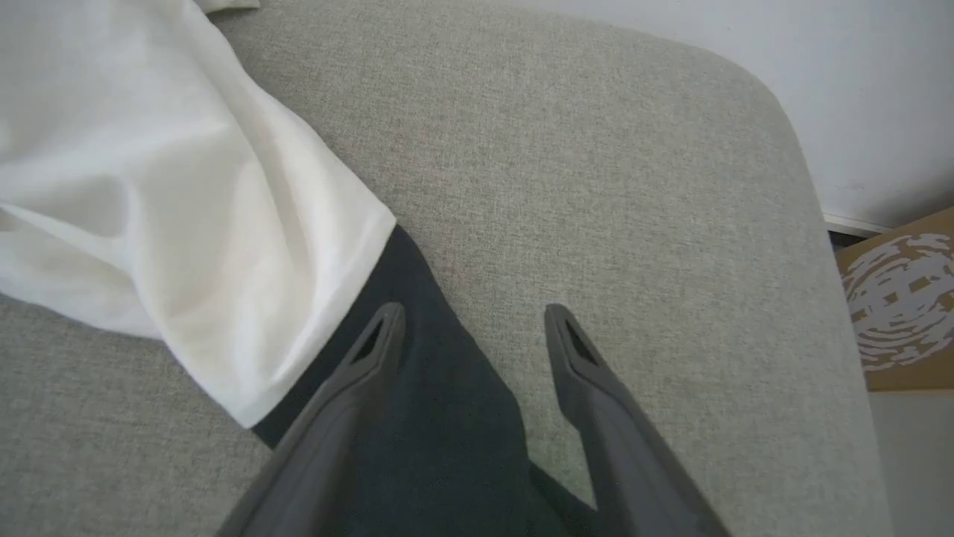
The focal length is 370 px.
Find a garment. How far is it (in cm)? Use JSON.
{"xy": [197, 230], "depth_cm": 11.2}
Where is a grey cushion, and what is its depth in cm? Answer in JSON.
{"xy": [575, 151], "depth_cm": 19.7}
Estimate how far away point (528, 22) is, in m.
0.238
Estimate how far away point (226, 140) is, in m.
0.116
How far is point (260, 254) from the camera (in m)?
0.118
